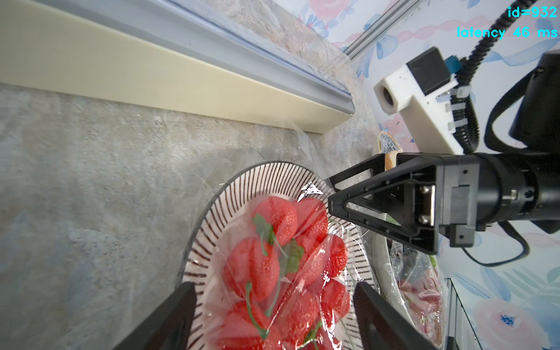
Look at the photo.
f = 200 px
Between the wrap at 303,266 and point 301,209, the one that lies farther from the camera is point 301,209.
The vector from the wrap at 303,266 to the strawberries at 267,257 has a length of 33 mm.
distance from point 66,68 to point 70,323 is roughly 123 mm
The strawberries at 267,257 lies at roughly 134 mm from the camera.
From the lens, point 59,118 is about 116 mm away.
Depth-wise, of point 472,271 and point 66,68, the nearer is point 66,68.
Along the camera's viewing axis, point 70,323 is 95 mm out.
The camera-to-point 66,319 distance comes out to 94 mm.
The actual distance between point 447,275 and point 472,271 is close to 61 mm.
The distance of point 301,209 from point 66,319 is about 156 mm.
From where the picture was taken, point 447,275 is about 585 mm away.
